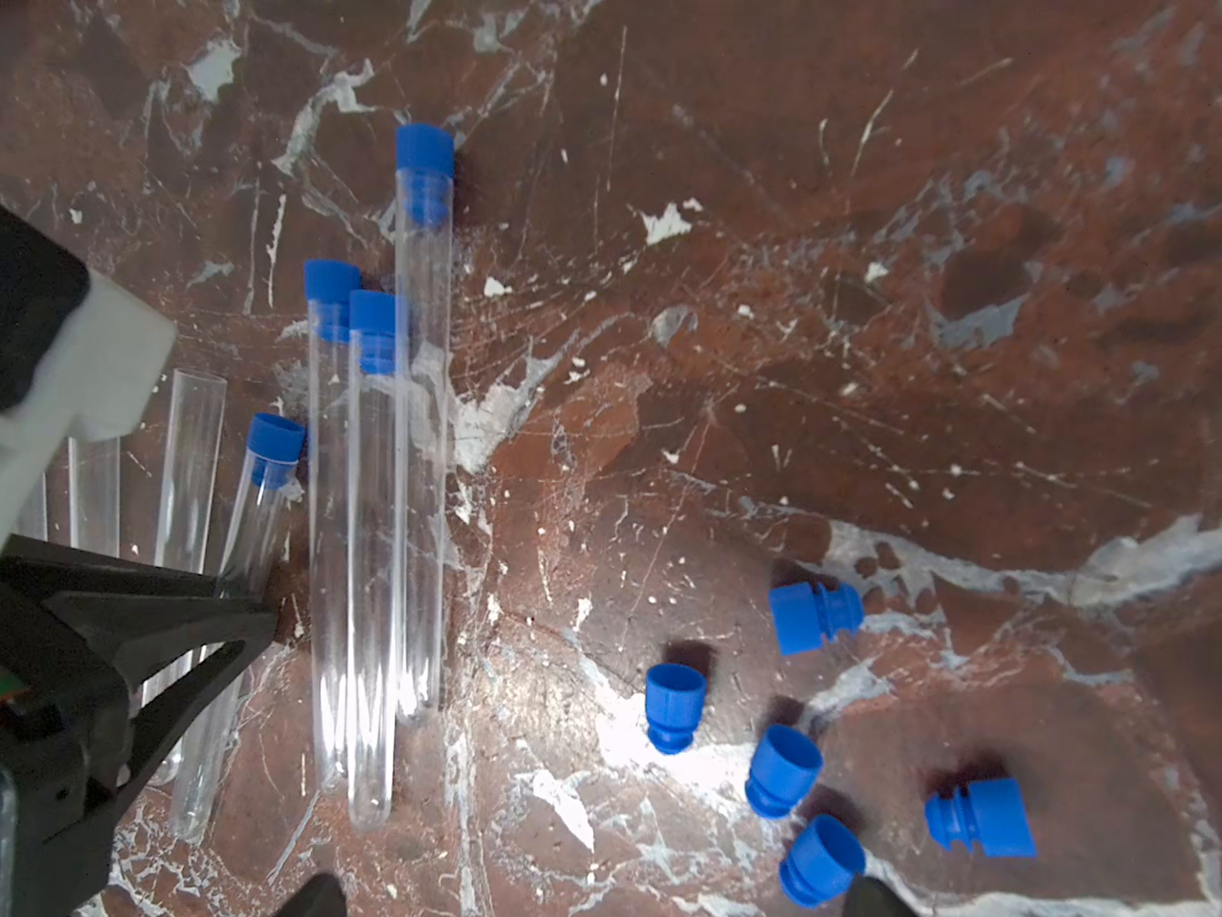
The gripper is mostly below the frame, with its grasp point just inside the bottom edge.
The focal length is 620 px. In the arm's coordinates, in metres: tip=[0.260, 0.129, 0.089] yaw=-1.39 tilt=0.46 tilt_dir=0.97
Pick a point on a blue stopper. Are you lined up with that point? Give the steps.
Blue stopper: at (674, 681)
Where the gripper would land: (683, 720)
Error right in the image ~ -0.002 m
Error up in the image ~ 0.009 m
Image right, in the arm's axes = (cos(yaw), sin(yaw)) = (cos(-1.39), sin(-1.39)) = (0.180, -0.984)
Image up, in the arm's axes = (-sin(yaw), cos(yaw)) = (0.984, 0.180)
Move = error right * image right + error up * image up = -0.002 * (0.180, -0.984) + 0.009 * (0.984, 0.180) = (0.008, 0.004) m
Target = tip + move = (0.260, 0.129) + (0.008, 0.004) = (0.268, 0.133) m
Length of the move = sqrt(0.008**2 + 0.004**2) = 0.009 m
Lined up (within 0.02 m)? 0.009 < 0.02, so yes
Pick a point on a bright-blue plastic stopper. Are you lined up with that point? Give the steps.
Bright-blue plastic stopper: at (984, 814)
Where the gripper would land: (683, 720)
Error right in the image ~ 0.070 m
Error up in the image ~ -0.011 m
Image right, in the arm's axes = (cos(yaw), sin(yaw)) = (cos(-1.39), sin(-1.39)) = (0.180, -0.984)
Image up, in the arm's axes = (-sin(yaw), cos(yaw)) = (0.984, 0.180)
Move = error right * image right + error up * image up = 0.070 * (0.180, -0.984) + (-0.011) * (0.984, 0.180) = (0.002, -0.071) m
Target = tip + move = (0.260, 0.129) + (0.002, -0.071) = (0.262, 0.058) m
Length of the move = sqrt(0.002**2 + (-0.071)**2) = 0.071 m
Lined up (within 0.02 m)? 0.071 >= 0.02, so no
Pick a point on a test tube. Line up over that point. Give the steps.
Test tube: at (333, 279)
Where the gripper would land: (683, 720)
Error right in the image ~ -0.103 m
Error up in the image ~ 0.110 m
Image right, in the arm's axes = (cos(yaw), sin(yaw)) = (cos(-1.39), sin(-1.39)) = (0.180, -0.984)
Image up, in the arm's axes = (-sin(yaw), cos(yaw)) = (0.984, 0.180)
Move = error right * image right + error up * image up = -0.103 * (0.180, -0.984) + 0.110 * (0.984, 0.180) = (0.090, 0.121) m
Target = tip + move = (0.260, 0.129) + (0.090, 0.121) = (0.350, 0.250) m
Length of the move = sqrt(0.090**2 + 0.121**2) = 0.151 m
Already lined up (within 0.02 m)? 0.151 >= 0.02, so no
